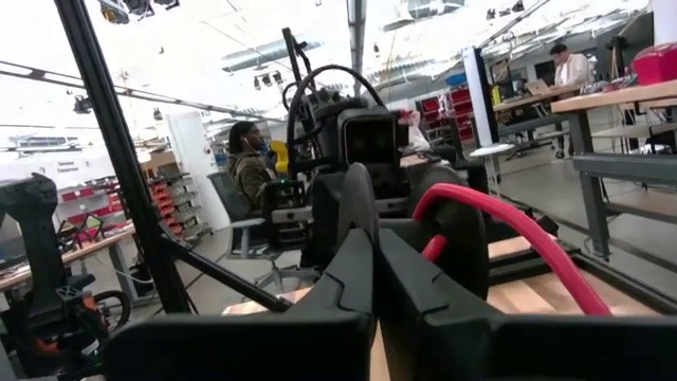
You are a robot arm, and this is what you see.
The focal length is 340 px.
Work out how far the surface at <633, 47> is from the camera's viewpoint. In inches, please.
I'd say 124.0 in.

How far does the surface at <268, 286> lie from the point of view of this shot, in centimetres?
Around 276.1 cm.

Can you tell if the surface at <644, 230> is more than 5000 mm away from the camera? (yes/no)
No.

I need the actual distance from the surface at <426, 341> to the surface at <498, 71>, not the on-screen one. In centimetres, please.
~593.4 cm

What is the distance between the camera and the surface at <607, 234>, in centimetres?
I'd estimate 179.8 cm.

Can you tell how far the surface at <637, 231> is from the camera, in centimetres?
226.7 cm.

